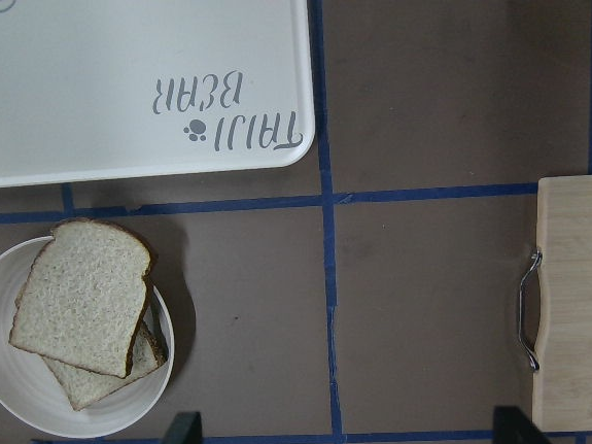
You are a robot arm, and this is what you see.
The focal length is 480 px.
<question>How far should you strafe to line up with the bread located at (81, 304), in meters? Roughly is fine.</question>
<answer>0.21 meters to the left</answer>
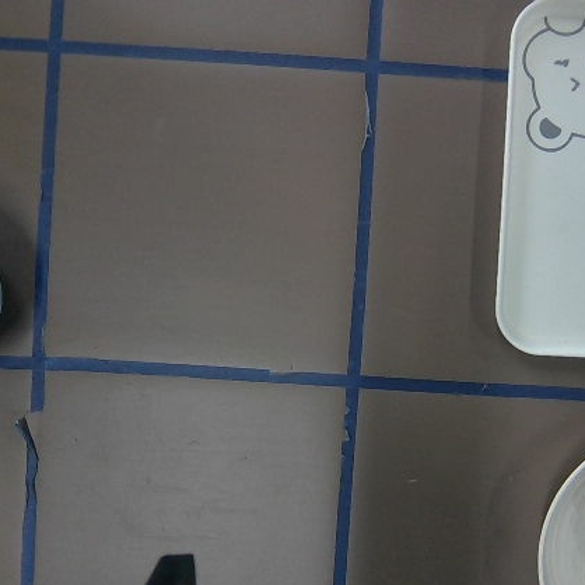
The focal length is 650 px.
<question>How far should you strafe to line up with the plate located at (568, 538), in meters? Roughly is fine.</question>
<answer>0.16 meters to the right</answer>
